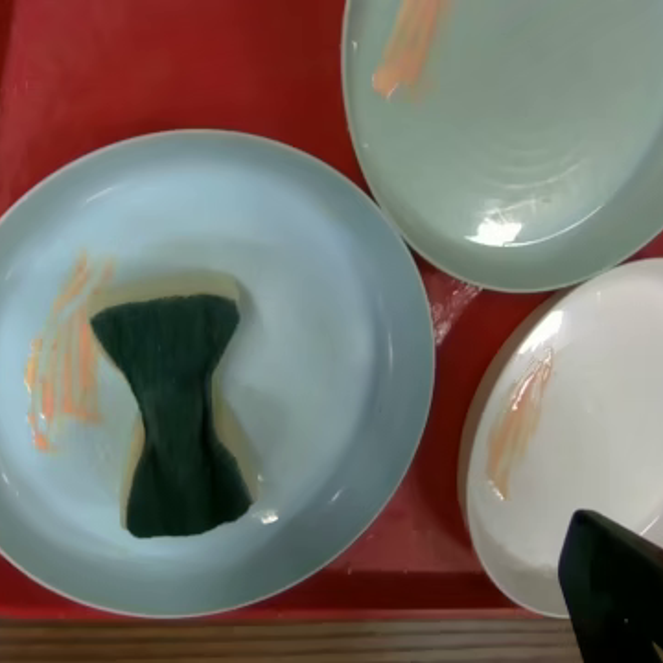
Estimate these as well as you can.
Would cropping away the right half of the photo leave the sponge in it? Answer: yes
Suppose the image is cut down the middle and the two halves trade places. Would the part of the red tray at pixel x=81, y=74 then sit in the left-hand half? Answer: no
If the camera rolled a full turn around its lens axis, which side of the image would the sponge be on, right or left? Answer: left
